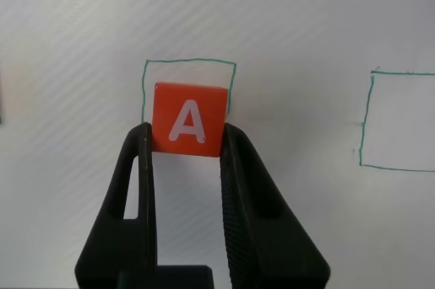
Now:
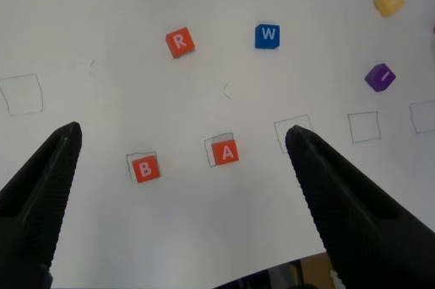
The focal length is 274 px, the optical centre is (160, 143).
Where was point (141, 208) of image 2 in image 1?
out of view
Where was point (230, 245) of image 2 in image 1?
out of view
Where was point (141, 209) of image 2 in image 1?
out of view
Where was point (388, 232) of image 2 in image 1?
on the gripper
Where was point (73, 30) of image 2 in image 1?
out of view
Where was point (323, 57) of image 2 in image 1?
out of view
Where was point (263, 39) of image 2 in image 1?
out of view
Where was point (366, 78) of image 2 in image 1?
out of view
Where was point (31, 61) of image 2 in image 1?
out of view
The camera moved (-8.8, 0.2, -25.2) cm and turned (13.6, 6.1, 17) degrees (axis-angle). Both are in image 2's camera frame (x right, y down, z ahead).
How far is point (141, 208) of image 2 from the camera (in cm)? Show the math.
In image 1: out of view, so can't triangulate
Depth by eye ≈ 37.0 cm
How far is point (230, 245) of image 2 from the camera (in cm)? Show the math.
In image 1: out of view, so can't triangulate
Depth by eye ≈ 38.7 cm
